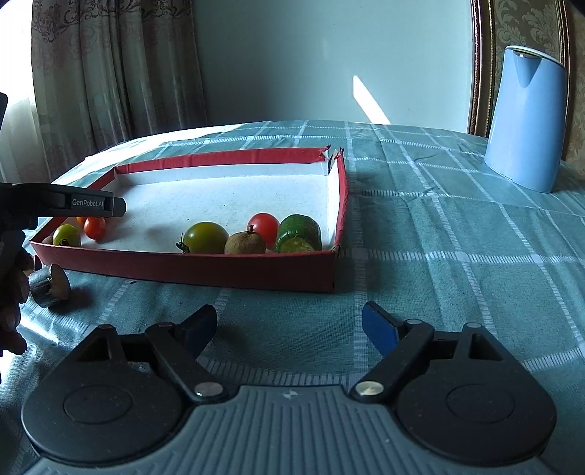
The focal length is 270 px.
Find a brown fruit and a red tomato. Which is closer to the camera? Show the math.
Brown fruit: pixel (245, 243), depth ≈ 18.4 cm
Red tomato: pixel (263, 227), depth ≈ 20.6 cm
Depths: 18.4 < 20.6
Answer: brown fruit
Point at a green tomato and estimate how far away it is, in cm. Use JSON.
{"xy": [205, 238], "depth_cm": 18.7}
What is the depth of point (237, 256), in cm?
16.0
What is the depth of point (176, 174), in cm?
33.3
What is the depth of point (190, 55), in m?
1.05
